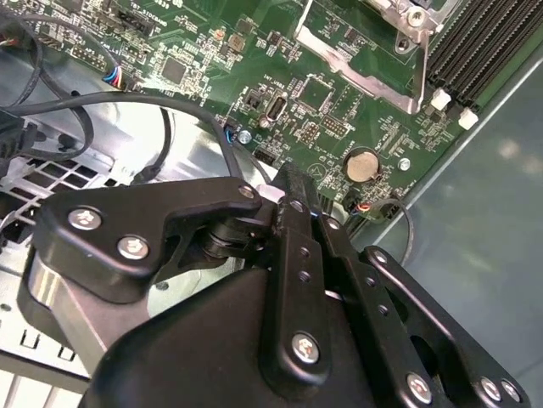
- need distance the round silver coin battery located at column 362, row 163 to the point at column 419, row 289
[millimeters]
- roughly 110 millimeters
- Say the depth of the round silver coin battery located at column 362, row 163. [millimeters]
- roughly 207 millimeters
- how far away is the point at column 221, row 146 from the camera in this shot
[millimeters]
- roughly 174 millimeters
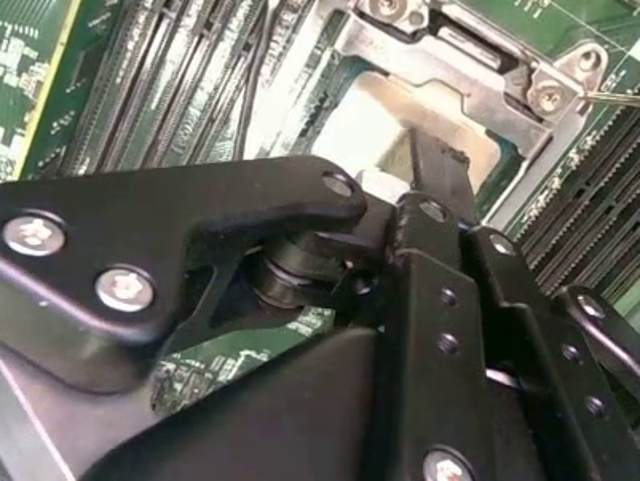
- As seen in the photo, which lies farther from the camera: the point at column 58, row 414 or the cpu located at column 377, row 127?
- the cpu located at column 377, row 127
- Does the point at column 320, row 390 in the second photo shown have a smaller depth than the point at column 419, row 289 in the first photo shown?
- yes
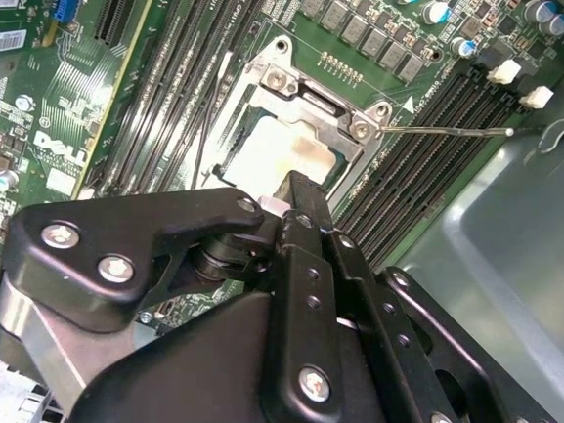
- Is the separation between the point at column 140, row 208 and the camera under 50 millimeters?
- no
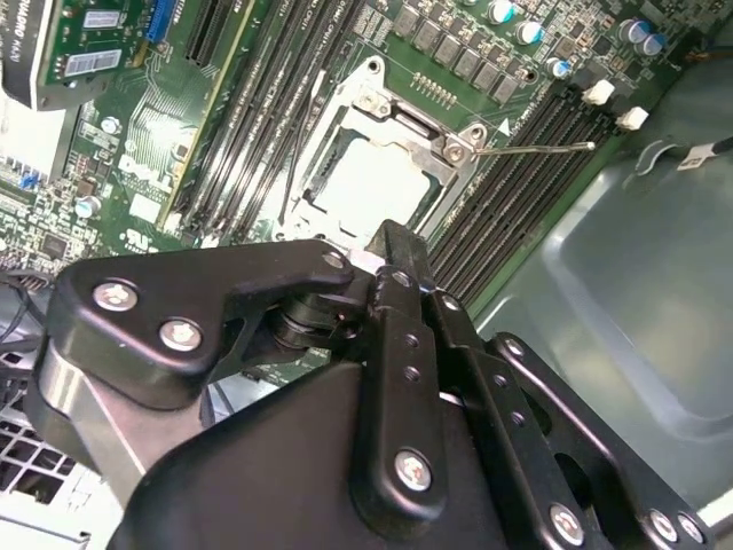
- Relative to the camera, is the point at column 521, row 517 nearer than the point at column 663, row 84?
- yes
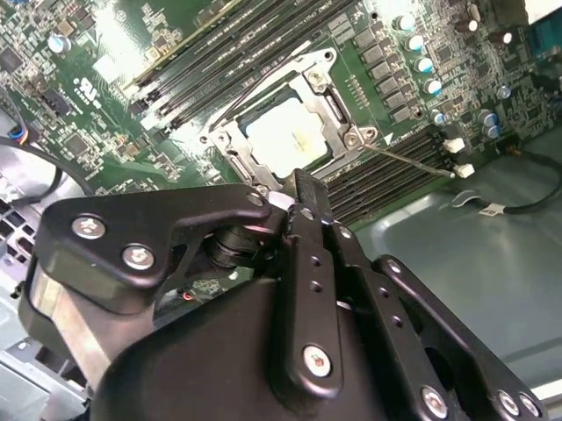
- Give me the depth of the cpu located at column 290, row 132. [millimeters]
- roughly 223 millimeters
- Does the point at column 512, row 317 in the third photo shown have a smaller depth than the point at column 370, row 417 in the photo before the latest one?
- no
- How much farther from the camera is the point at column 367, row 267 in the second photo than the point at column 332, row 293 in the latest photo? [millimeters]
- 31 millimeters
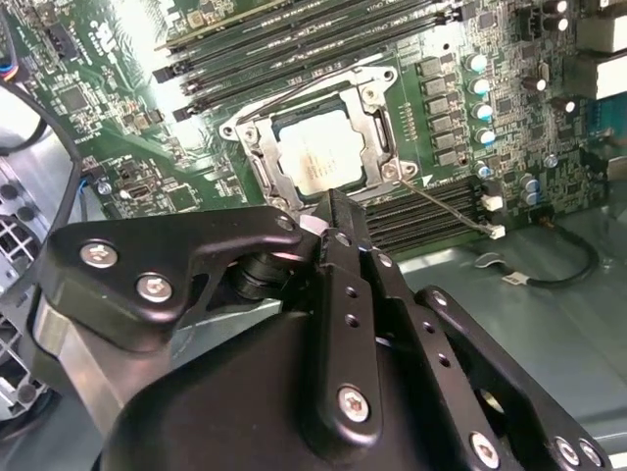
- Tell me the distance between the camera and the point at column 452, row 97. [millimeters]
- roughly 215 millimeters
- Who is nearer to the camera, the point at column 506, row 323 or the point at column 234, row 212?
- the point at column 234, row 212
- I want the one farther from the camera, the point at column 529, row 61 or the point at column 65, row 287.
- the point at column 529, row 61
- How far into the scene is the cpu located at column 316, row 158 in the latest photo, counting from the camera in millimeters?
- roughly 225 millimeters
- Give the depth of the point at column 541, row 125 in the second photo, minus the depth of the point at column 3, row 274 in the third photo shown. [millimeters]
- 88 millimeters
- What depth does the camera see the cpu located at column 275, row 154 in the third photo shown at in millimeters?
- roughly 191 millimeters
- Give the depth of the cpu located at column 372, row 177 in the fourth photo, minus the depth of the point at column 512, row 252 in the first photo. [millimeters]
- 74 millimeters
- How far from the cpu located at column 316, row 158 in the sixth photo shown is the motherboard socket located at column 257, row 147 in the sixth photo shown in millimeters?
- roughly 35 millimeters
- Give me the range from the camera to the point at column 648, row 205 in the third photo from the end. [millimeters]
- roughly 191 millimeters
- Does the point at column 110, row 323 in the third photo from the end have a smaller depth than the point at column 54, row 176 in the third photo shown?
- yes
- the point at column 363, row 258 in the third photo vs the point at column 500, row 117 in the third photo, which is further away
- the point at column 500, row 117 in the third photo
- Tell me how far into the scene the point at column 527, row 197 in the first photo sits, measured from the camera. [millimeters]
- roughly 149 millimeters
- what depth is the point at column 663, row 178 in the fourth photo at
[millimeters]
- roughly 190 millimeters
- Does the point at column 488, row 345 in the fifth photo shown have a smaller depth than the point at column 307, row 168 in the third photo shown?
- yes
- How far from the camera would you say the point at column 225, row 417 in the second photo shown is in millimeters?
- roughly 67 millimeters
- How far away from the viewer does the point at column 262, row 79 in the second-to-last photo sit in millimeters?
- roughly 213 millimeters
